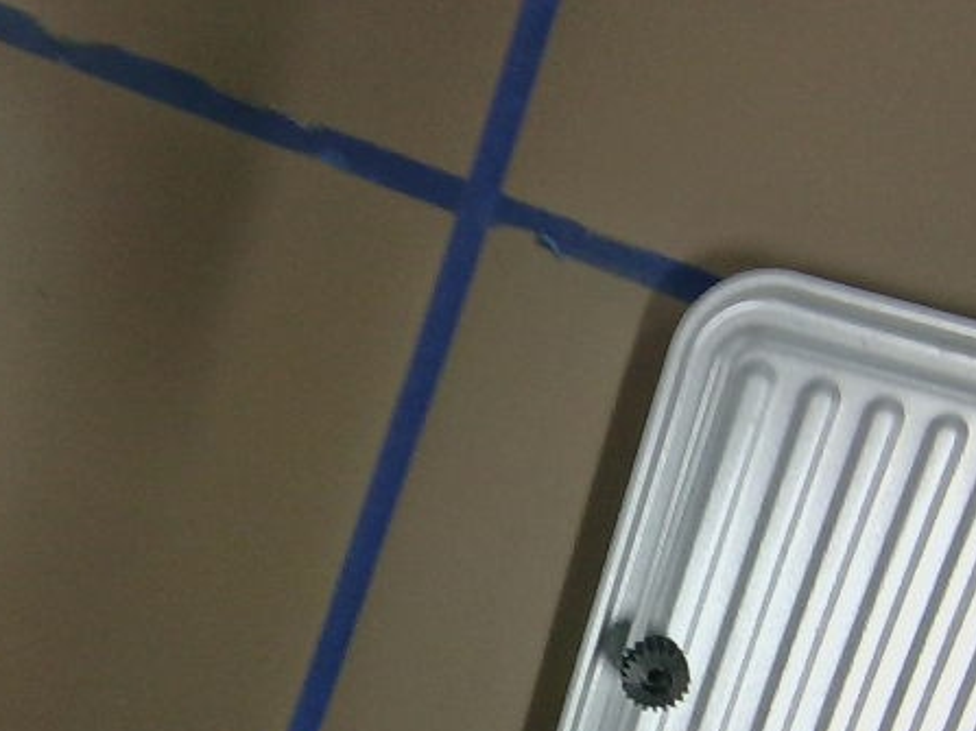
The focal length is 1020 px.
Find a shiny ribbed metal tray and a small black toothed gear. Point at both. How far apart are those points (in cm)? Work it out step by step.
Shiny ribbed metal tray: pixel (889, 524), depth ≈ 30.9 cm
Small black toothed gear: pixel (651, 666), depth ≈ 31.5 cm
Gap in the image plane ≈ 8.4 cm
Depth gap = 31.5 - 30.9 = 0.6 cm
Total distance = √(gap in the image plane² + depth gap²) = √(8.4² + 0.6²) = 8.4 cm
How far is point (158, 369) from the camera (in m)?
0.31
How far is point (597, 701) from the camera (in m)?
0.33
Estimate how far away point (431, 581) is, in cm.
32.1
